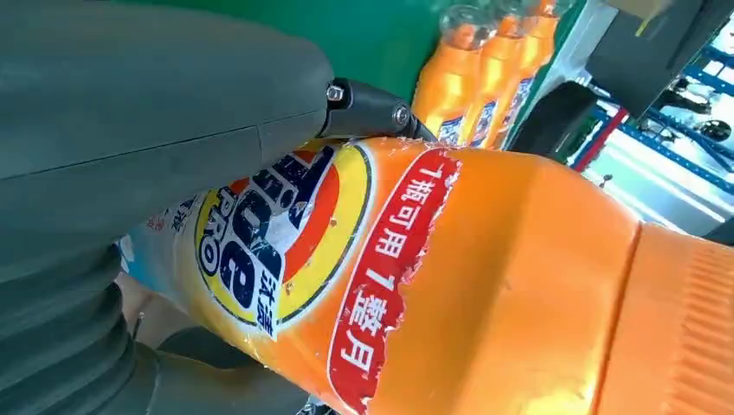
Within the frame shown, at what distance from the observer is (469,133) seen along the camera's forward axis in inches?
21.75

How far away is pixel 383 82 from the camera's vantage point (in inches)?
16.19
